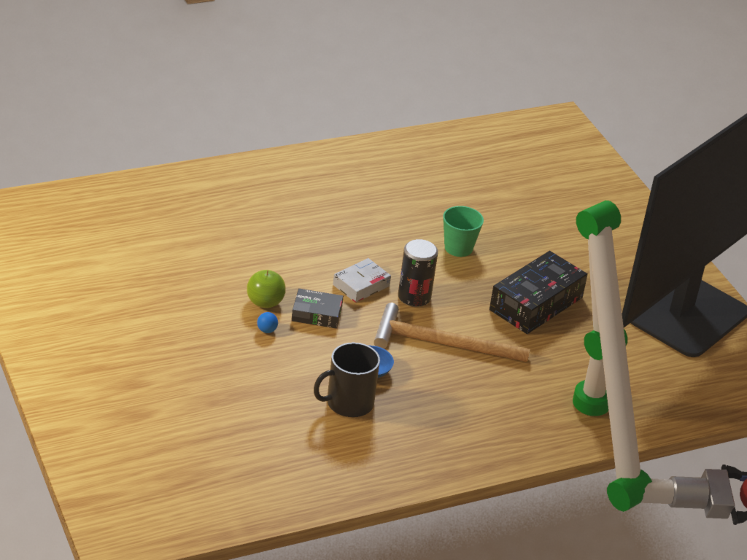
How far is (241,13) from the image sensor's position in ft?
20.013

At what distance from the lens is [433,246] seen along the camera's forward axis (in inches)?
138.99

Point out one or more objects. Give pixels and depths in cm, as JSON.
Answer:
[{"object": "monitor", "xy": [689, 240], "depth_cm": 342.4}, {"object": "box", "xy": [362, 280], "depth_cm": 357.7}]

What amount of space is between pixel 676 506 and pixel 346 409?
615mm

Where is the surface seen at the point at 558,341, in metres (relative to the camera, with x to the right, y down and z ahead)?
(0.357, 0.119, 3.532)

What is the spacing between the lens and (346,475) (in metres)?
3.188

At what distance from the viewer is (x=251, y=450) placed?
10.547 ft

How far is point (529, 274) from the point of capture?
358.7 cm

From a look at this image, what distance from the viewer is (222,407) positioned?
329.3cm

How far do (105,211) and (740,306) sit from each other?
1294 millimetres

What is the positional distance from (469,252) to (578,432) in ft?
1.766

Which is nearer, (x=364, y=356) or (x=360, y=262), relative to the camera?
(x=364, y=356)

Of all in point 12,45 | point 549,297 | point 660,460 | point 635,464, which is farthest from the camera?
point 12,45

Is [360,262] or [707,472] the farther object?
[360,262]

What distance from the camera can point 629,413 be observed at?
310.6cm

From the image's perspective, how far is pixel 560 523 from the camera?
4377 millimetres

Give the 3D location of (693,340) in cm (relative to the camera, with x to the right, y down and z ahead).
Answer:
(62.3, 11.7, 356.0)

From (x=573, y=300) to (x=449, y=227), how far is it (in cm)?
28.7
